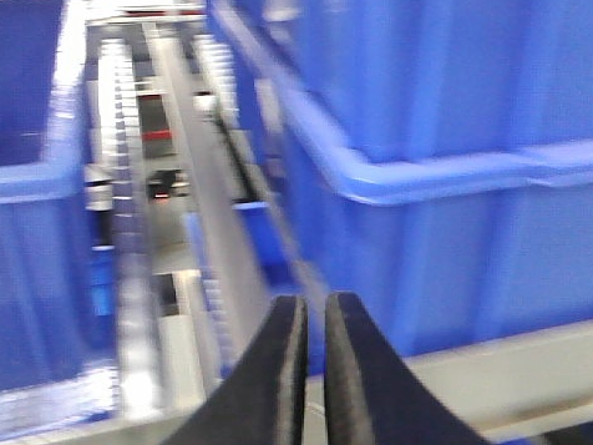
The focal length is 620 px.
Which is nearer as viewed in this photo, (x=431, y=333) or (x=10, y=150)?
(x=431, y=333)

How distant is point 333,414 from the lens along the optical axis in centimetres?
9.8

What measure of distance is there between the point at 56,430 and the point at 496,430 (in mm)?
319

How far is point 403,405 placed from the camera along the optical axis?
0.079 m

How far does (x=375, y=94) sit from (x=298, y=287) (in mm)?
247

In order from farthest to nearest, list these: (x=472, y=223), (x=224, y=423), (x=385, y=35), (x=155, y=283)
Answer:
(x=155, y=283) → (x=472, y=223) → (x=385, y=35) → (x=224, y=423)

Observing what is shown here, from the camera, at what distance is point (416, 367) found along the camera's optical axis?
444mm

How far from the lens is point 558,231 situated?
42.7 centimetres

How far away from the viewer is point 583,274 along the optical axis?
1.500 ft

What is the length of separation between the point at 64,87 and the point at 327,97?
20.3 centimetres

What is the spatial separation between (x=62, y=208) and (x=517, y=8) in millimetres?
290

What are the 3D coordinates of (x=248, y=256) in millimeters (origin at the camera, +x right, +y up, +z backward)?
(-42, -29, -535)

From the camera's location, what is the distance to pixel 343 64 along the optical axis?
1.255 ft

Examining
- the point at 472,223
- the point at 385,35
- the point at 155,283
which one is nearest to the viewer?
the point at 385,35

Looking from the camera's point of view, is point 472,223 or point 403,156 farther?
point 472,223

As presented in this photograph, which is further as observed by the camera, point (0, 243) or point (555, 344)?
point (555, 344)

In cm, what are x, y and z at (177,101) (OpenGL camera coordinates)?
(-16.8, 17.1, -86.3)

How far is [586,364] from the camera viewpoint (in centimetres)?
49.0

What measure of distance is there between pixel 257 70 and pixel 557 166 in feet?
0.932

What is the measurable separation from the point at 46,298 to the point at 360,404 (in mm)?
366

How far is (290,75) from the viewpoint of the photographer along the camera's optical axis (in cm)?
50.1

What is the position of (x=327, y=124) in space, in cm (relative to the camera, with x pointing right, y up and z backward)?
(2.1, 6.8, -42.0)

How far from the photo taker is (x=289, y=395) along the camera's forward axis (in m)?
0.082
